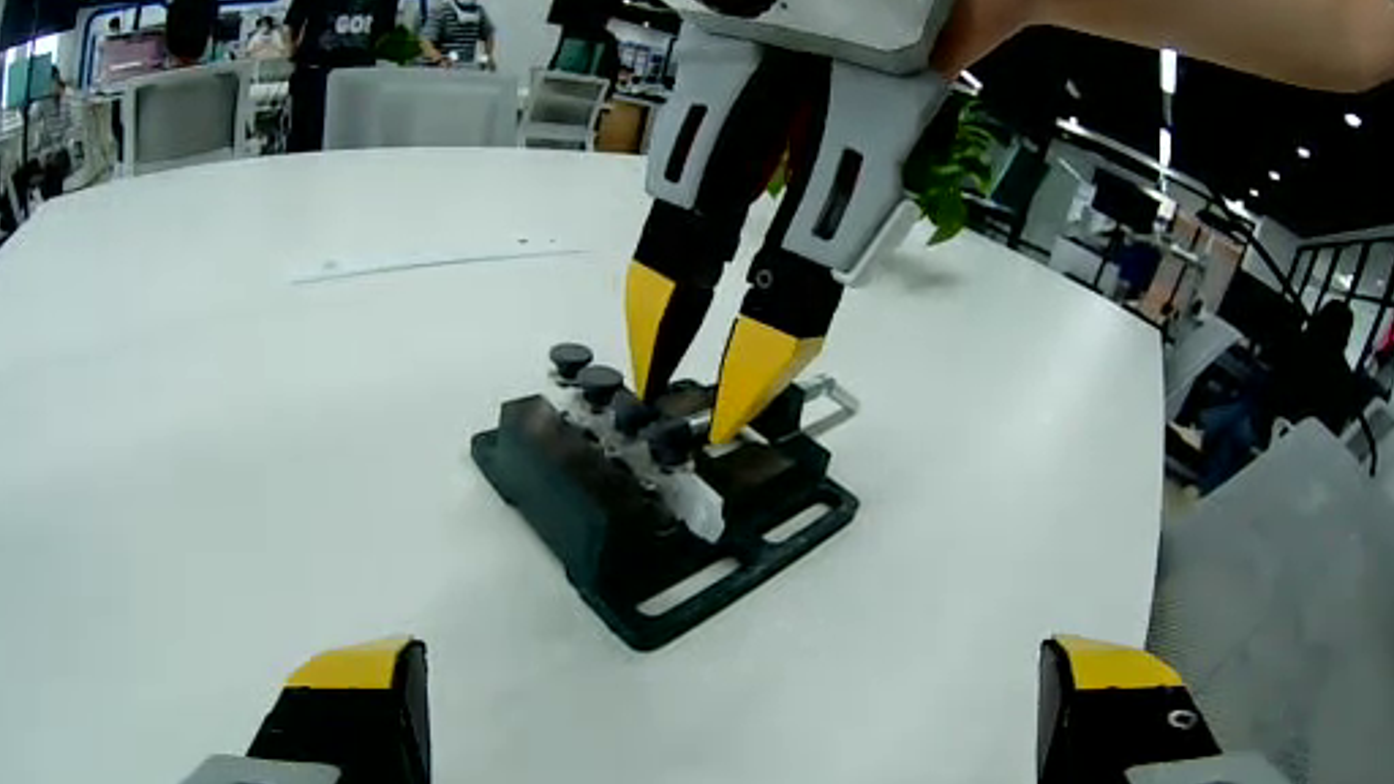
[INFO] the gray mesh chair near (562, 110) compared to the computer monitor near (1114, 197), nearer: The gray mesh chair
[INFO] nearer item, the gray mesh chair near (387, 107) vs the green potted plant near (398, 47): The gray mesh chair
